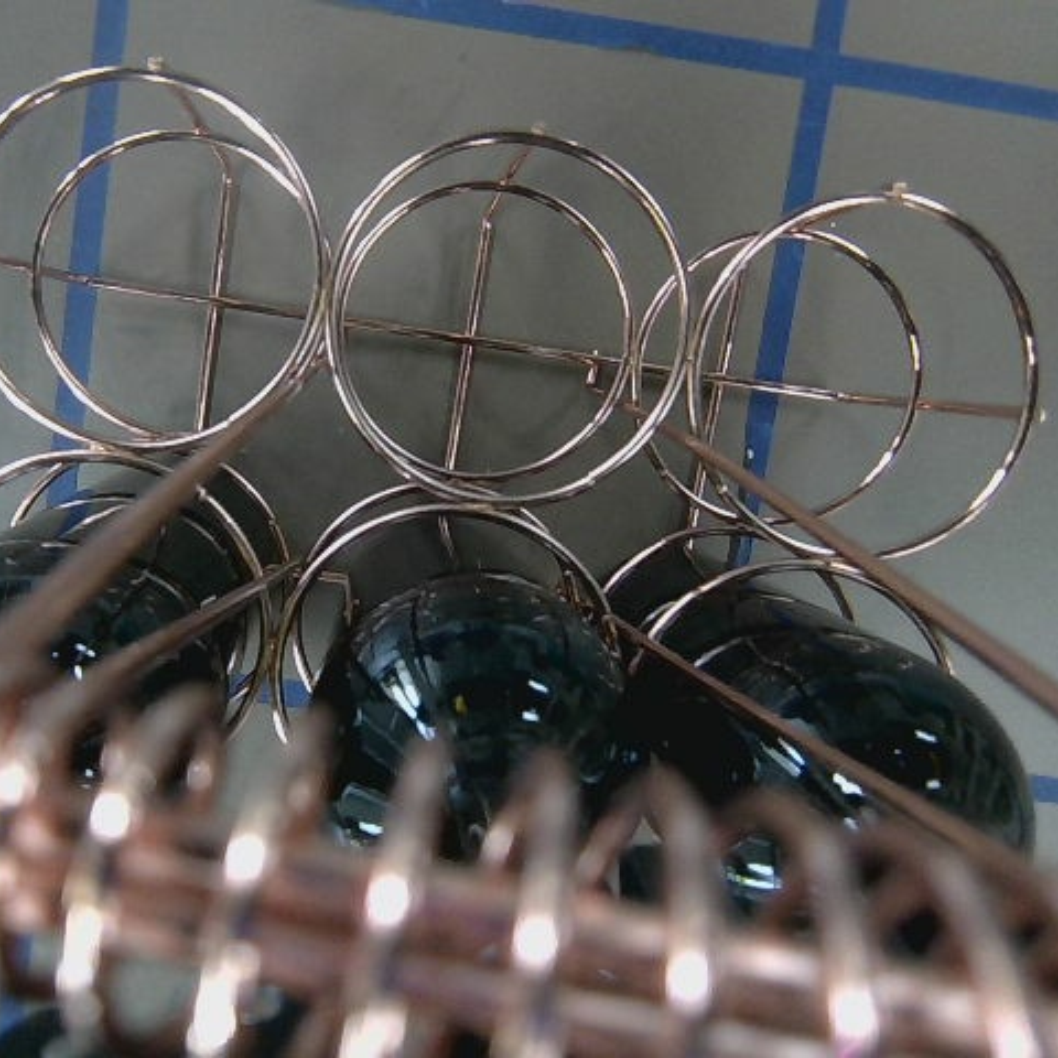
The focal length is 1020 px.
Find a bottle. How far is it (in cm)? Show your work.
Location: (483, 660)
Opposite edges: (330, 779), (601, 639)
Span in pixels = sqrt((601 - 330)**2 + (779 - 639)**2) = 305 px
True span ~ 6.1 cm
Depth = focal length * true span / span in pixels = 1020 * 6.1 / 305 = 20.4 cm
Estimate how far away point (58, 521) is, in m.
0.245
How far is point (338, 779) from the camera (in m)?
0.206
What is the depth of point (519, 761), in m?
0.187
